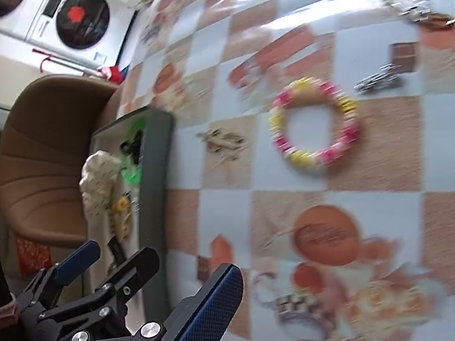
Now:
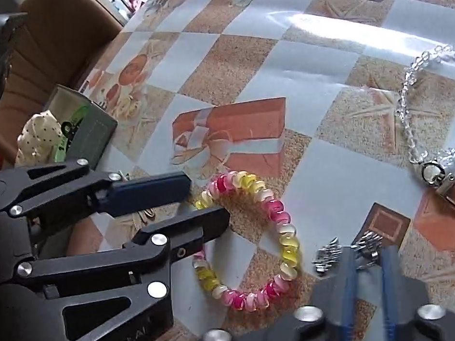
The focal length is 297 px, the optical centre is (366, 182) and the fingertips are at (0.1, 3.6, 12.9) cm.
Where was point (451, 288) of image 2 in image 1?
out of view
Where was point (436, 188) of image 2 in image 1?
[423, 20]
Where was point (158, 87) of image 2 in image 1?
[199, 71]
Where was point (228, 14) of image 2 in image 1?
[228, 2]
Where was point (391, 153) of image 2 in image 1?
[387, 16]
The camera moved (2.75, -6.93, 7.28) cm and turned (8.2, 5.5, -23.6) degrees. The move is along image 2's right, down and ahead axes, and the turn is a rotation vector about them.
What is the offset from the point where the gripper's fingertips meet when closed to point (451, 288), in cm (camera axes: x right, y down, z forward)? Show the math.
Match in image 1: out of view, so can't triangulate
Depth by eye ≈ 12.0 cm
Right of the camera ≈ 3.7 cm
Down from the camera ≈ 4.7 cm
From the fingertips = (right, down, depth) - fingertips = (3.7, 4.7, 12.0) - (0.1, 3.6, 12.9) = (3.6, 1.1, -0.9) cm
Would closing now pinch that exact spot? maybe
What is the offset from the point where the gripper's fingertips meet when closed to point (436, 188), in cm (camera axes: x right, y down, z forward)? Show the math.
Match in image 1: (423, 20)
Lens distortion: too large to triangulate
Depth by eye ≈ 13.5 cm
Right of the camera = (x - centre x) · depth / focal length = (436 - 366) · 13.5 / 297 = 3.2 cm
Down from the camera = (y - centre y) · depth / focal length = (188 - 182) · 13.5 / 297 = 0.3 cm
From the fingertips = (right, down, depth) - fingertips = (3.2, 0.3, 13.5) - (0.1, 3.6, 12.9) = (3.1, -3.3, 0.6) cm
Would closing now pinch that exact spot? no
